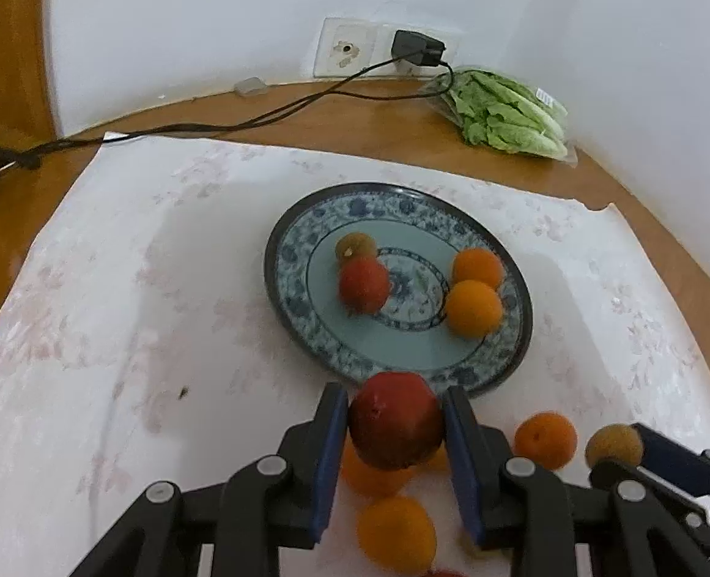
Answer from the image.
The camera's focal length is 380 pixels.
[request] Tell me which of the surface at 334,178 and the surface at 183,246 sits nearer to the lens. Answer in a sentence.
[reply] In this photo, of the surface at 334,178 and the surface at 183,246, the one closer to the camera is the surface at 183,246.
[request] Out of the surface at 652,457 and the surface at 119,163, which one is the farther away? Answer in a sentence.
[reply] Between the surface at 652,457 and the surface at 119,163, the more distant from the lens is the surface at 119,163.
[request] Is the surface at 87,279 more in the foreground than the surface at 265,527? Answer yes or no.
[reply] No.
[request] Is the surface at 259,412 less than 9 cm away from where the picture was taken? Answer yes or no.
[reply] No.
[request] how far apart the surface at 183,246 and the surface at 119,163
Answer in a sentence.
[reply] The distance of the surface at 183,246 from the surface at 119,163 is about 13.5 cm.
